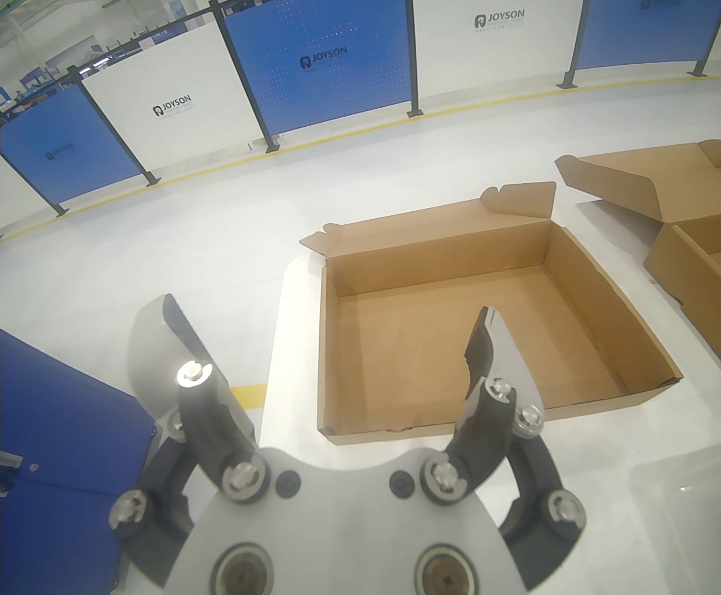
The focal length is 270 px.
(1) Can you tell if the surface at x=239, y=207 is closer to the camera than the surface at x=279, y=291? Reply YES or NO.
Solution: NO
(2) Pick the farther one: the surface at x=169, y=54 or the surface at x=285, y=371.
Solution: the surface at x=169, y=54
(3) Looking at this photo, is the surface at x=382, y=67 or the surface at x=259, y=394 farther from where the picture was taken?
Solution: the surface at x=382, y=67
